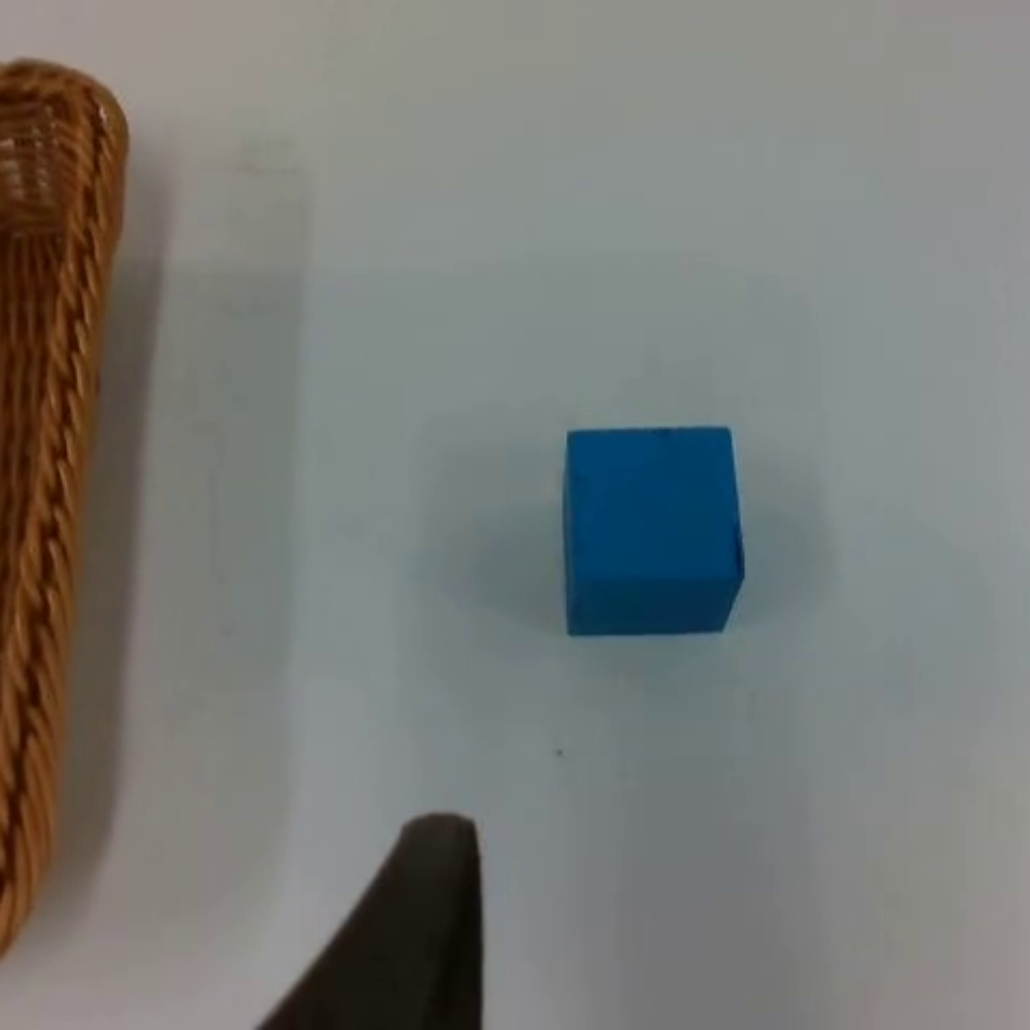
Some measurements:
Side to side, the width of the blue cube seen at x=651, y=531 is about 51 millimetres.
